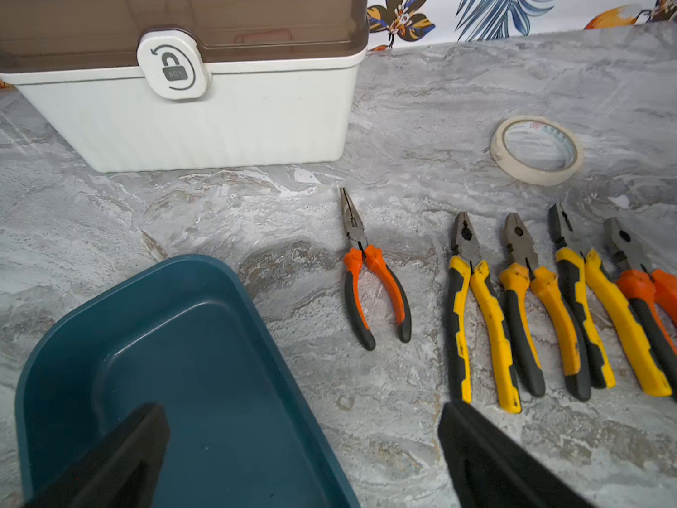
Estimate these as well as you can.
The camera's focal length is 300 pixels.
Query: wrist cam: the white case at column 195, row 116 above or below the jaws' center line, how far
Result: 6.2cm up
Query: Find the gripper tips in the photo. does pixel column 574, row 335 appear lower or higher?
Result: Higher
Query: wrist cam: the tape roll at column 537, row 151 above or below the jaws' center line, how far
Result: 2.0cm up
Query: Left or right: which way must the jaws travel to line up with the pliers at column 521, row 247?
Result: Right
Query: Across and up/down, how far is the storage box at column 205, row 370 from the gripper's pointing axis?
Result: 8.7cm to the left, 12.0cm down
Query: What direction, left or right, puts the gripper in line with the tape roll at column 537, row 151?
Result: Right
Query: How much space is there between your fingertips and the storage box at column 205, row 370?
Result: About 19.8cm
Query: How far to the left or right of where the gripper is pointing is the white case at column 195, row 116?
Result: 10.7cm to the left
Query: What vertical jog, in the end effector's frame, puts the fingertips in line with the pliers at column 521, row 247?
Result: 4.5cm down
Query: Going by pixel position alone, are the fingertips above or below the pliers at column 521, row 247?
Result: Below
